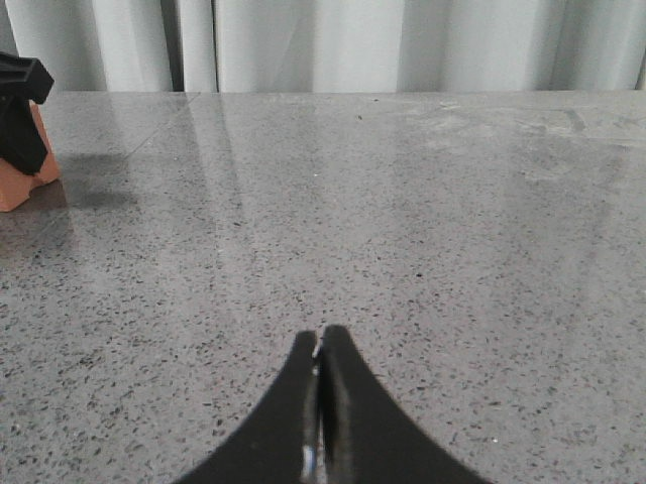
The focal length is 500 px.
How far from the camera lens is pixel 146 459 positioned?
17.6 cm

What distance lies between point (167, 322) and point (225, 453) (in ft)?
0.604

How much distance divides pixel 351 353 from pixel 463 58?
1.987 feet

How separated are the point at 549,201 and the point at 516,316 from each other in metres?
0.145

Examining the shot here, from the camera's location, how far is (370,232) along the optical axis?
31.7cm

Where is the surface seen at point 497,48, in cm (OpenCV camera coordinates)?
(21.8, -22.3, 61.4)

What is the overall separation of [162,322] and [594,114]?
0.501 metres

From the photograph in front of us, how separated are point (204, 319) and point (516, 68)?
21.28 inches

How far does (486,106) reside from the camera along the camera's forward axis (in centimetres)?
56.9

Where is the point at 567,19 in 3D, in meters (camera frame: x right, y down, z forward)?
(0.306, -0.260, 0.618)

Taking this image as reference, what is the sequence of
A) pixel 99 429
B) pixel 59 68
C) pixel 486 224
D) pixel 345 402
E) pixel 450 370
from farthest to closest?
pixel 59 68 > pixel 486 224 > pixel 450 370 > pixel 99 429 > pixel 345 402

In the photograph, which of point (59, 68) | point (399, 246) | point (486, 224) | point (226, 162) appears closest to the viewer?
point (399, 246)

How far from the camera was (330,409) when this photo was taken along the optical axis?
88mm

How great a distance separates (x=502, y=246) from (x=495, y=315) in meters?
0.069

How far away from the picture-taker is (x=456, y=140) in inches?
18.50

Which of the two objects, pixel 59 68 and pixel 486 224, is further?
pixel 59 68

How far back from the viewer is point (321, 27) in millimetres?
618

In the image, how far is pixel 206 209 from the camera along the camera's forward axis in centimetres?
35.0

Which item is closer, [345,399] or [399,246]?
[345,399]

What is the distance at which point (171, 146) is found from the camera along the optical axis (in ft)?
1.534

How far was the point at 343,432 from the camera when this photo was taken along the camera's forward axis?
0.074m

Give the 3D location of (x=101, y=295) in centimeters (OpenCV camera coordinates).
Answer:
(-11.4, 3.4, 26.1)

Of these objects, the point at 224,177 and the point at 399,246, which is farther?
the point at 224,177
